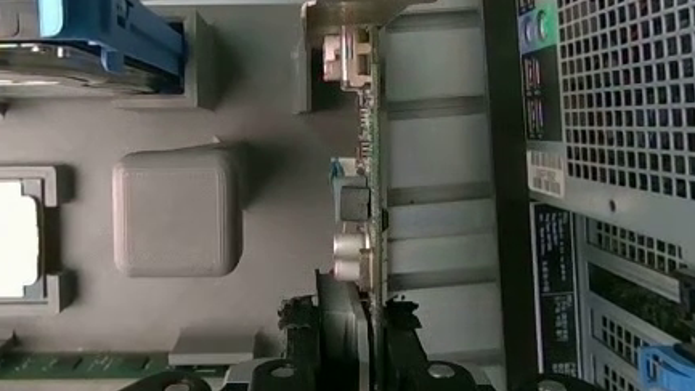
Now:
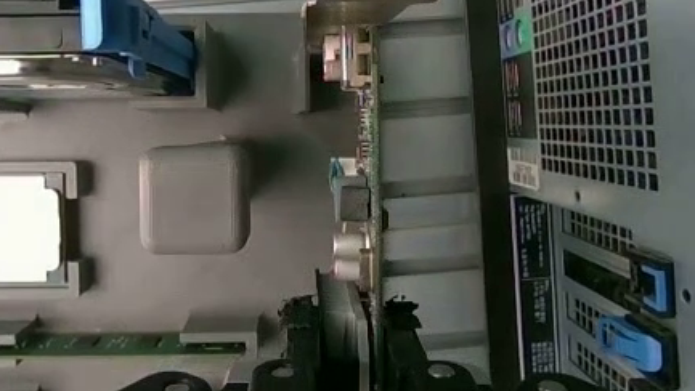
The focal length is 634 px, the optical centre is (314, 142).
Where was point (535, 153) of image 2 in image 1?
[560, 157]
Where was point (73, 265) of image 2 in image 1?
[52, 278]
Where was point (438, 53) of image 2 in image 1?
[450, 48]
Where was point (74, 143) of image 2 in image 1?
[54, 146]
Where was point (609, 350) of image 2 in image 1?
[653, 384]
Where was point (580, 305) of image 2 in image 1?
[607, 323]
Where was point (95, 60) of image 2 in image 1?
[60, 50]
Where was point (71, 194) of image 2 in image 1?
[50, 201]
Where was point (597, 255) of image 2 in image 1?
[634, 272]
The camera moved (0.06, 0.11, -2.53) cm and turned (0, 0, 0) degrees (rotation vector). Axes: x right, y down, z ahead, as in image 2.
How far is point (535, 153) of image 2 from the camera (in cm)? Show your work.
Match in image 1: (560, 157)
Lens distortion: small
With the camera's turn undone = (560, 157) rotated by (0, 0, 0) degrees = (560, 157)
Shift in x = 560 − 535 = 25 px
Pixels from centre = 560 − 314 = 246 px
Depth = (focal length × move right − pixels from centre × move ahead) / shift = (634 × 0.06 − 246 × (-2.53)) / 25 = (38.04 − (-622.38)) / 25 = 660.42 / 25 = 26.4 cm
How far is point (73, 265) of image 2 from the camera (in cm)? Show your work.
Match in image 1: (52, 278)
Lens distortion: small
With the camera's turn undone = (52, 278) rotated by (0, 0, 0) degrees = (52, 278)
Shift in x = 52 − 73 = -21 px
Pixels from centre = 52 − 314 = -262 px
Depth = (focal length × move right − pixels from centre × move ahead) / shift = (634 × 0.06 − (-262) × (-2.53)) / (-21) = (38.04 − 662.86) / (-21) = -624.82 / (-21) = 29.8 cm
